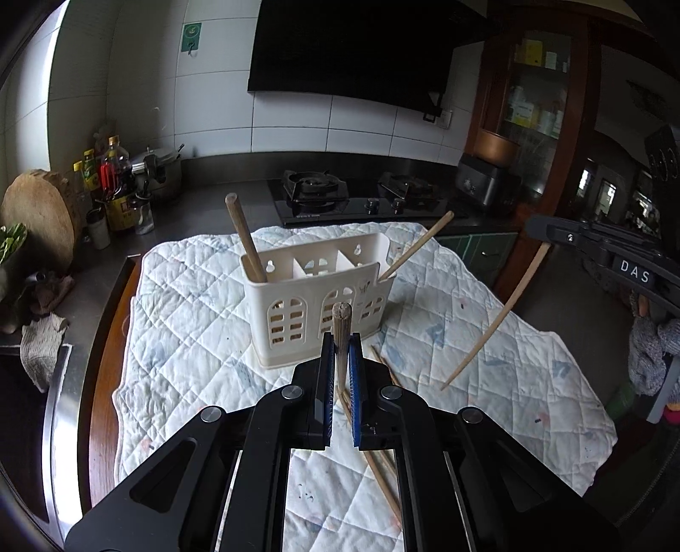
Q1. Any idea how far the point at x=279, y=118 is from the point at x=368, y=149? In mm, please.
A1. Roughly 449 millimetres.

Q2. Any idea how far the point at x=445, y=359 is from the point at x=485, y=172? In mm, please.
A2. Roughly 971 millimetres.

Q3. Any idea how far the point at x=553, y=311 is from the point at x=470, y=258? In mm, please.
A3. Roughly 1165 millimetres.

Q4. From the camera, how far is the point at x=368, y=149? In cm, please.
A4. Maybe 114.9 centimetres.

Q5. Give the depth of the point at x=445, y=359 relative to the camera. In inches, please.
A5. Depth: 14.6 inches.

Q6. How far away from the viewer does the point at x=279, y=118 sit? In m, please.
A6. I'd estimate 0.919 metres.

